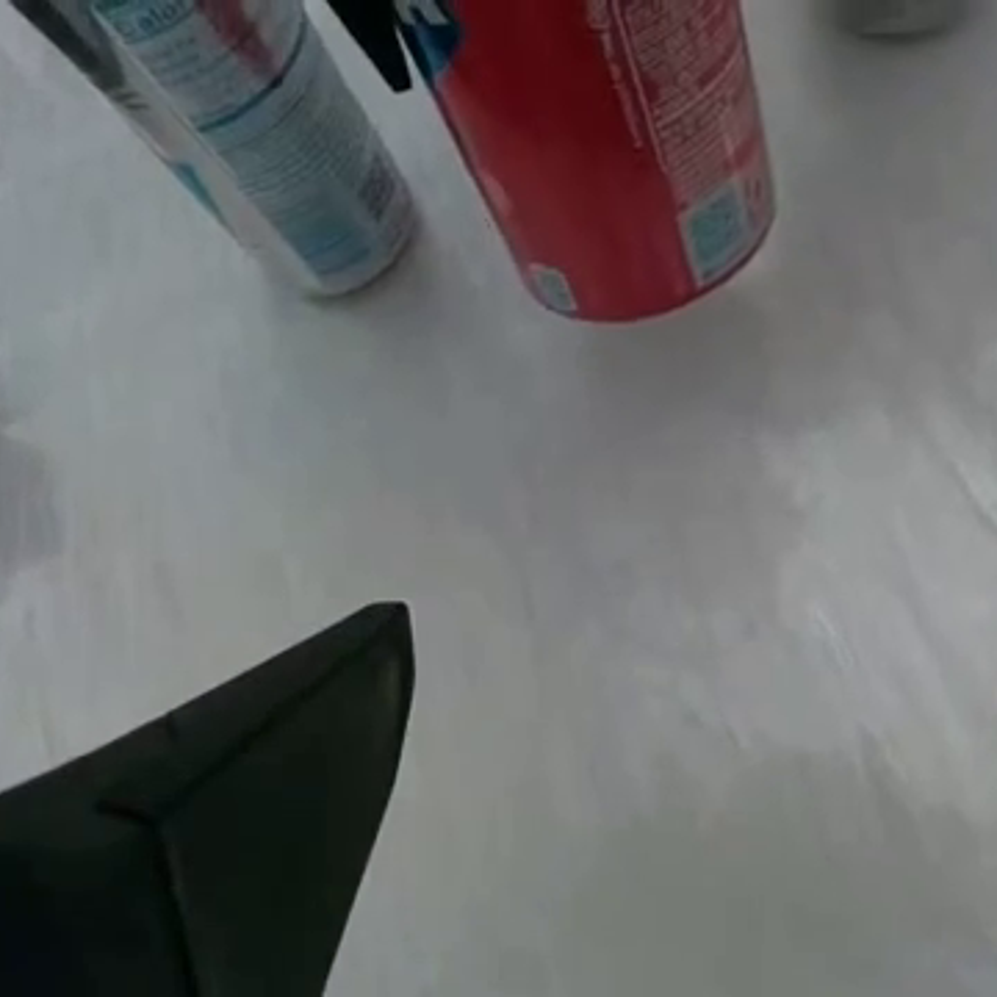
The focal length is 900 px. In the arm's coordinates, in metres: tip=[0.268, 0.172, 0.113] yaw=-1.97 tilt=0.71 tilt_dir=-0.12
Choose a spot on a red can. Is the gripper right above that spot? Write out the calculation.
Red can: at (596, 98)
Spot straight below the gripper: (790, 726)
Error right in the picture ≈ -0.025 m
Error up in the picture ≈ 0.112 m
Picture right, in the arm's axes = (cos(yaw), sin(yaw)) = (cos(-1.97), sin(-1.97)) = (-0.389, -0.921)
Picture up, in the arm's axes = (-sin(yaw), cos(yaw)) = (0.921, -0.389)
Move = error right × picture right + error up × picture up = -0.025 × (-0.389, -0.921) + 0.112 × (0.921, -0.389) = (0.113, -0.021) m
Goal = tip + move = (0.268, 0.172) + (0.113, -0.021) = (0.381, 0.151) m
Length of the move = √(0.113² + (-0.021)²) = 0.115 m
Lined up (within 0.02 m)? 0.115 ≥ 0.02, so no
